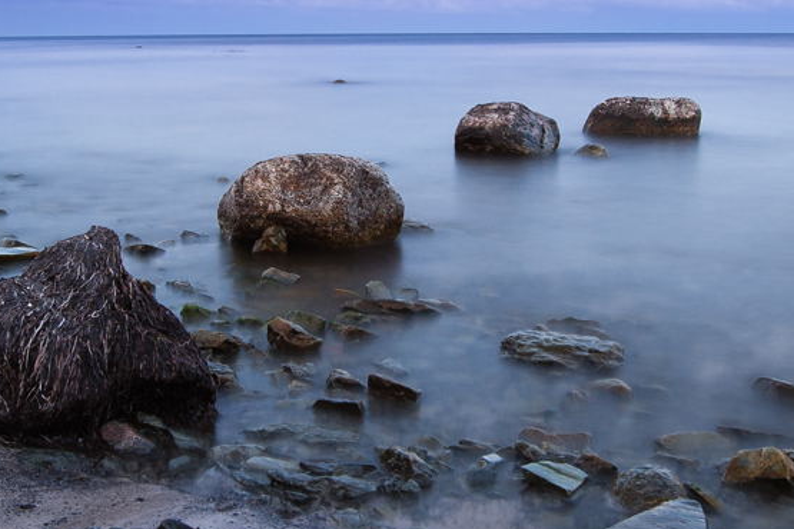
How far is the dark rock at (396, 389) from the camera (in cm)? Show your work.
Endpoints: (366, 379), (419, 399)
Actual size ≈ 31.2 cm
Size in the image = √((419 - 366)² + (399 - 379)²) = 57 px
Focal length ≈ 860 px
Depth = focal length × actual size / size in the image = 860 × 31.2 / 57 = 470.7 cm
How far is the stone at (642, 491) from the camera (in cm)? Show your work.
Endpoints: (613, 498), (676, 475)
Actual size ≈ 29.5 cm
Size in the image = √((676 - 613)² + (498 - 475)²) = 67 px
Depth = focal length × actual size / size in the image = 860 × 29.5 / 67 = 378.7 cm
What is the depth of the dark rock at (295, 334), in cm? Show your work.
Endpoints: (267, 323), (317, 348)
Actual size ≈ 36.0 cm
Size in the image = √((317 - 267)² + (348 - 323)²) = 56 px
Depth = focal length × actual size / size in the image = 860 × 36.0 / 56 = 552.9 cm
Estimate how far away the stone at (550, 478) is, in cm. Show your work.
Endpoints: (522, 465), (579, 489)
Actual size ≈ 27.9 cm
Size in the image = √((579 - 522)² + (489 - 465)²) = 62 px
Depth = focal length × actual size / size in the image = 860 × 27.9 / 62 = 387.0 cm
